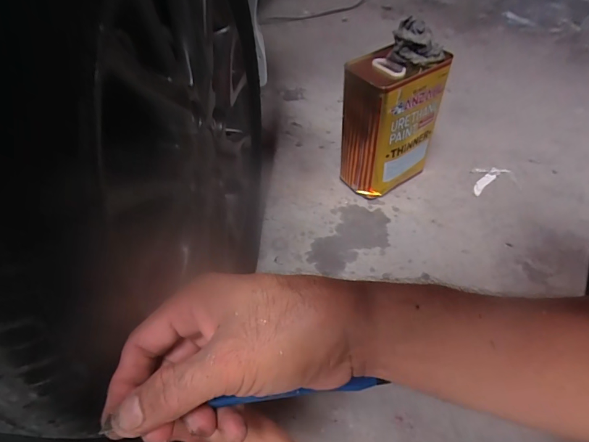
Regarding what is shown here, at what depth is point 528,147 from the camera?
80.3 cm

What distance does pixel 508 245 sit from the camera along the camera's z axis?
2.115 ft

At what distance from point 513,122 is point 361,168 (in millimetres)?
450

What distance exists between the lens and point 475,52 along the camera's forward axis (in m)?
1.062

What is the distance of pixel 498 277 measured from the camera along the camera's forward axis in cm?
60.2

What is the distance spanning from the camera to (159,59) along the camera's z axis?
0.317 m

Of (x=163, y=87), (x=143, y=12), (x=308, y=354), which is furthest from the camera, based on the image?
(x=163, y=87)

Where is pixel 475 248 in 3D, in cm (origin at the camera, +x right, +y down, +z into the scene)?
(31.9, 4.9, 64.4)

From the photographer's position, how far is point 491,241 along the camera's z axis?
652 millimetres

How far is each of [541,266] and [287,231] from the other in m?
0.440

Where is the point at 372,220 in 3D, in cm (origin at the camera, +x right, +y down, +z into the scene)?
(15.0, -0.1, 70.1)

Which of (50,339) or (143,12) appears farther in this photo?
(143,12)

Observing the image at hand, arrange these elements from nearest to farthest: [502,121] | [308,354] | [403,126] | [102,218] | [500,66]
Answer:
[308,354]
[102,218]
[403,126]
[502,121]
[500,66]

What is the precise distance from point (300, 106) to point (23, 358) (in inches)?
35.54

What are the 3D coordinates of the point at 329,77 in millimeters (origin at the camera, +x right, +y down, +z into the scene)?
(115, -474, 1204)

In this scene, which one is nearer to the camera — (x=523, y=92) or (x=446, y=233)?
(x=446, y=233)

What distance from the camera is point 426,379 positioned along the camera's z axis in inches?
8.17

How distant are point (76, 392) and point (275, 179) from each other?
59.0cm

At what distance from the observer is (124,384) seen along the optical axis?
0.202 m

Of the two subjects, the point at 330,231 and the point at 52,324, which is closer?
the point at 52,324

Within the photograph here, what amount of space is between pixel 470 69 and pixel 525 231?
57.0 centimetres

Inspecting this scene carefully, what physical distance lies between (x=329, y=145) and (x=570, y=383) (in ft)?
2.366

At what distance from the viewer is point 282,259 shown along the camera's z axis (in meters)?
0.657
